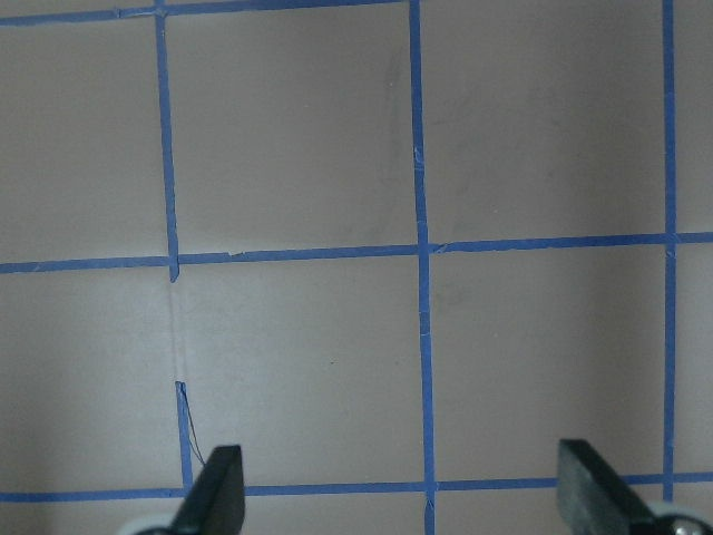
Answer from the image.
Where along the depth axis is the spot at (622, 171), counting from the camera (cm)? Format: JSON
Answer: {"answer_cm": 49.5}
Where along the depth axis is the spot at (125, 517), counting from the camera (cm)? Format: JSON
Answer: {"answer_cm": 53.6}
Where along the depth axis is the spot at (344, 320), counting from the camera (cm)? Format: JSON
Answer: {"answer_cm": 51.4}
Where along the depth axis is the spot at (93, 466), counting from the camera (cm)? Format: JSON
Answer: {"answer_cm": 53.3}
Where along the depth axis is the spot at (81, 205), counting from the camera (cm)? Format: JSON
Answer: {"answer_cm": 51.2}
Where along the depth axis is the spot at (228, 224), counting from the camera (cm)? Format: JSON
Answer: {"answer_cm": 50.9}
